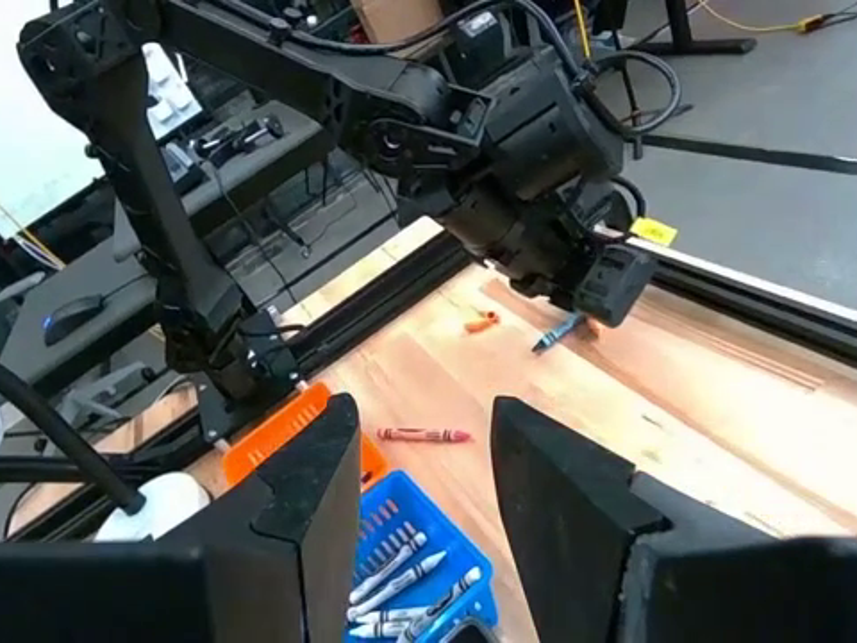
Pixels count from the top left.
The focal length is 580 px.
Looking at this photo, which direction (right or left) should the gripper shift to line up with the orange basket located at 268,431?
left
With this view, which vertical direction should the gripper go to avoid bumping into the orange basket located at 268,431?
up
